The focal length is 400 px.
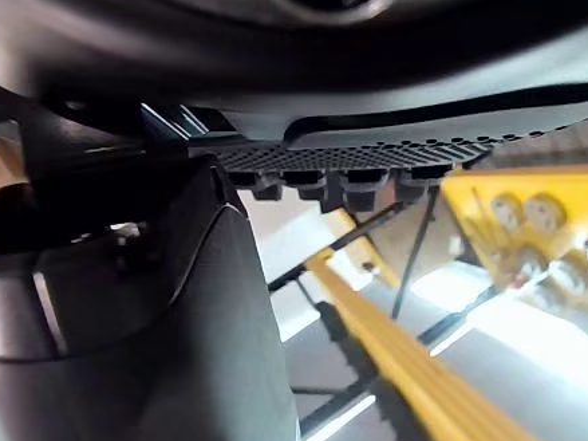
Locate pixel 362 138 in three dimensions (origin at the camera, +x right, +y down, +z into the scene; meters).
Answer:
(0.012, -0.015, 0.074)

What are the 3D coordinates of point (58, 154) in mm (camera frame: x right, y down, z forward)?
(-37, -10, 64)

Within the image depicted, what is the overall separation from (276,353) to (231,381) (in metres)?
0.033

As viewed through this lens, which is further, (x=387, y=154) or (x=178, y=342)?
(x=387, y=154)

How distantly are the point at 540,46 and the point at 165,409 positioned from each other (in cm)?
6.5

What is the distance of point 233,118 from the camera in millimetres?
64

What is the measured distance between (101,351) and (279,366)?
0.192 ft

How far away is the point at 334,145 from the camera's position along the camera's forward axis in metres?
0.078

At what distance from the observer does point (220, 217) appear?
0.071 metres

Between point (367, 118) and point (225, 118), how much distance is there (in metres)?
0.023

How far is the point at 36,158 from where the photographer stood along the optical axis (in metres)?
0.064

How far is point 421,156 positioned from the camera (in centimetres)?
8.9

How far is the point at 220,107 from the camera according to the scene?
0.196 ft

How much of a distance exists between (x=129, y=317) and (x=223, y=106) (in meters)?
0.032

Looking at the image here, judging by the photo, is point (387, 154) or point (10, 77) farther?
point (387, 154)

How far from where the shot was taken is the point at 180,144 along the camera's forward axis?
0.070m

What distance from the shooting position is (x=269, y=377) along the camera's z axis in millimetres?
87

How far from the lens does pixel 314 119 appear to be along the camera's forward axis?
0.068m

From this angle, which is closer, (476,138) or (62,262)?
(62,262)

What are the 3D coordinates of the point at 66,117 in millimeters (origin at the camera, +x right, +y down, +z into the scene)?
(-34, -15, 62)
